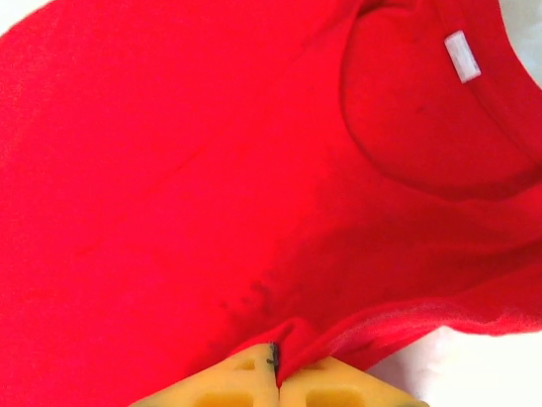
- Estimate the distance from the camera to the point at <8, 295>. A rough figure will do.
- 12in
- Compare the depth of the point at <418, 116> and the point at <55, 84>; which is closer to the camera?
- The point at <418, 116>
- hey which is further back, the point at <27, 390> or the point at <457, 248>
- The point at <27, 390>
- Compare the point at <449, 50> with the point at <198, 155>: which one is closer to the camera?
- The point at <449, 50>
- If you measured straight from the point at <198, 155> to the point at <457, 248> with a ruler, what would you get? A rough figure will do.
- 7in
- What is the direct line distance between the point at <418, 116> and the point at <27, 390>? A rough figure will do.
- 14in
